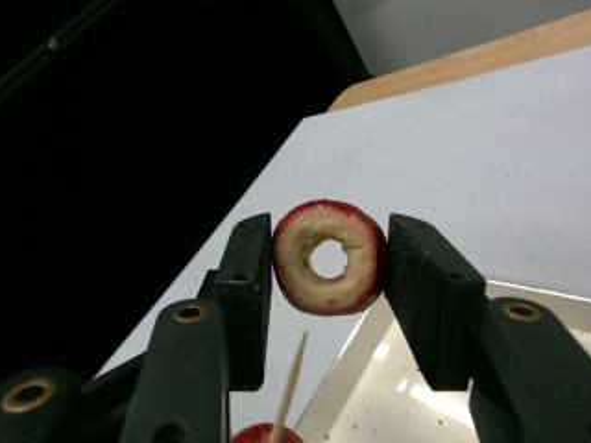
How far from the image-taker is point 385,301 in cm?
25.0

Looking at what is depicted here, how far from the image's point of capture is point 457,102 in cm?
36.8

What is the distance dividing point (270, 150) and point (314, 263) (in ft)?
3.869

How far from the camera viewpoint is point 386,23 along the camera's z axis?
151.7 centimetres

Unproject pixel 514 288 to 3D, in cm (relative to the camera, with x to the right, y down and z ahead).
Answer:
(10.6, 3.3, 19.3)

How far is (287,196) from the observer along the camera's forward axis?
0.473 meters

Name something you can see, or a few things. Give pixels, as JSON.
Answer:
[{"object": "cored fruit ring", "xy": [329, 255]}]

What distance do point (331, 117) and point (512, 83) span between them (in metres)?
0.253

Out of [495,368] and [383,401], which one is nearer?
[495,368]

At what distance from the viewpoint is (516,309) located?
2.65 inches

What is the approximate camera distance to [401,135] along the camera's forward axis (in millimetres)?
394

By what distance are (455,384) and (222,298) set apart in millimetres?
44

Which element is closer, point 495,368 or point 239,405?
point 495,368

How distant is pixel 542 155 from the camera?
262mm

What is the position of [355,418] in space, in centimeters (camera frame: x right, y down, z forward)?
(3.3, 10.9, 22.1)

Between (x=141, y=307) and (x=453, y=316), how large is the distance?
1.330m

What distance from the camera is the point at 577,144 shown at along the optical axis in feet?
0.820

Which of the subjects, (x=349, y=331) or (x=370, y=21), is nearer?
(x=349, y=331)
